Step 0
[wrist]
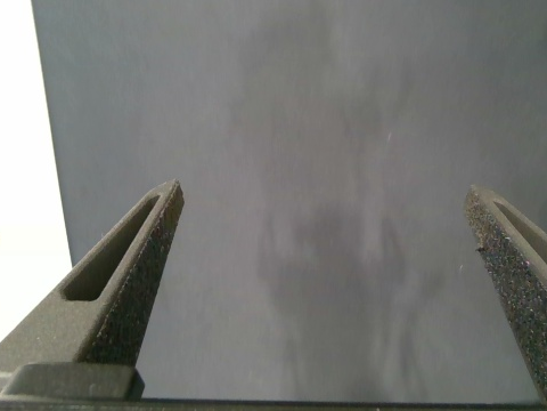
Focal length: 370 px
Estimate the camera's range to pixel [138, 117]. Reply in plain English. It's roughly 0.359m from the lens.
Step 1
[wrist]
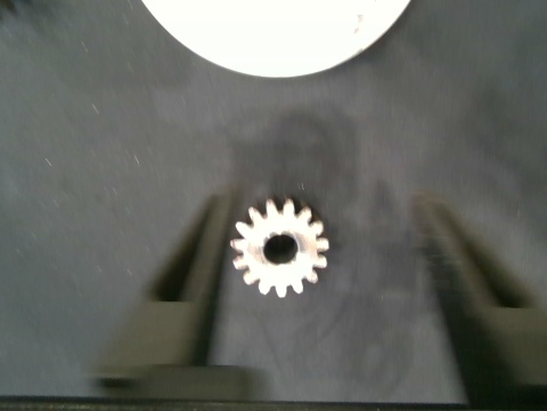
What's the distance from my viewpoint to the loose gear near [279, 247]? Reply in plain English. 0.178m, roughly.
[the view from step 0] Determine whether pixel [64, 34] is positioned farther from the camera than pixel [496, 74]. Yes
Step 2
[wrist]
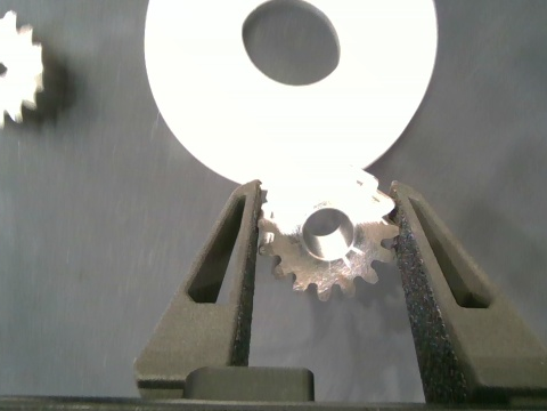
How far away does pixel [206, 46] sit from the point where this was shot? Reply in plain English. Roughly 0.179m.
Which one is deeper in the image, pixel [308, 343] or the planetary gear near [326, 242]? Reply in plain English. That would be pixel [308, 343].
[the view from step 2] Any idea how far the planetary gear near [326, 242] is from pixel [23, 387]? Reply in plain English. Roughly 0.176m in a straight line.
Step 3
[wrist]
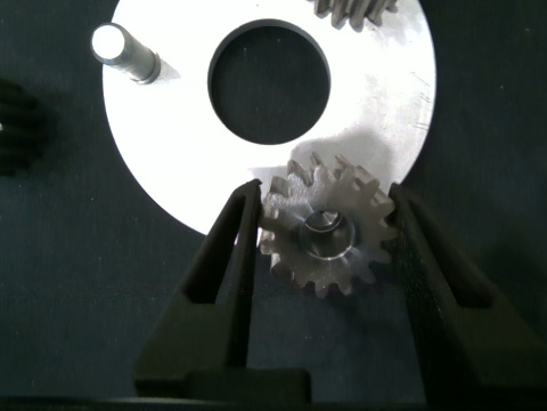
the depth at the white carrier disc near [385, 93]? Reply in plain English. 0.153m from the camera.
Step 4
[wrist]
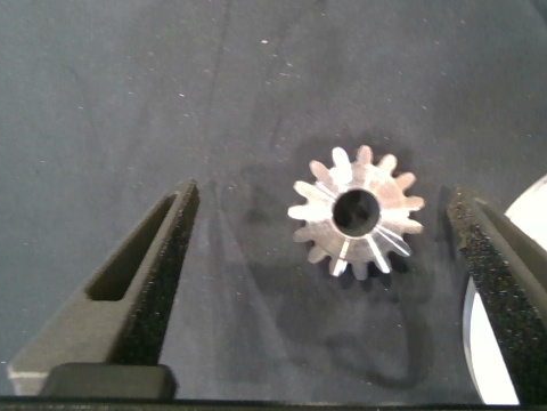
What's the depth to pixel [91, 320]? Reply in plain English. About 0.073m from the camera.
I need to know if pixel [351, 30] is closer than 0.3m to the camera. Yes
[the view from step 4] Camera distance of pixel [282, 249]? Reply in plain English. Roughly 0.145m.
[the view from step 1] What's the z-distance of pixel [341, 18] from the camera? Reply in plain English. Estimated at 0.162m.
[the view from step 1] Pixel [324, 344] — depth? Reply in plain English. Its depth is about 0.194m.
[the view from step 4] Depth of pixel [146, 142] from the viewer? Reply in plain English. Close to 0.147m.
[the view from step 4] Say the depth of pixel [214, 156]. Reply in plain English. 0.144m or so.
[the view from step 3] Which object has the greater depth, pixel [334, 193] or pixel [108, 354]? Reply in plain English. Pixel [108, 354].
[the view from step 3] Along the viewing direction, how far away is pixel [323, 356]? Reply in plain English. Approximately 0.169m.
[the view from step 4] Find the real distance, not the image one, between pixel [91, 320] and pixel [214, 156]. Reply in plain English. The distance is about 0.083m.
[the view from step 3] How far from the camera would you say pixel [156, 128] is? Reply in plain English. The depth is 0.158m.
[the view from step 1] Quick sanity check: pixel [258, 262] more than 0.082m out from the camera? Yes
